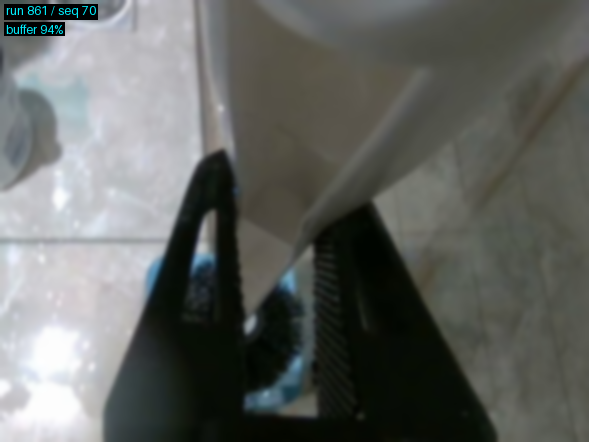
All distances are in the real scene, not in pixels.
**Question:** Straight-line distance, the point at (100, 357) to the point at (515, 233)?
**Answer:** About 46.1 cm.

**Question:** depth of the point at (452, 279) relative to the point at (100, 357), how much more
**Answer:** About 11.5 cm.

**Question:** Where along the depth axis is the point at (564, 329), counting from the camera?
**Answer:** About 60.7 cm.

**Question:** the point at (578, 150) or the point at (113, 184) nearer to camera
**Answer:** The point at (113, 184).

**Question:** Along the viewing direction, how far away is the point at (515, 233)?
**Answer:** About 61.9 cm.

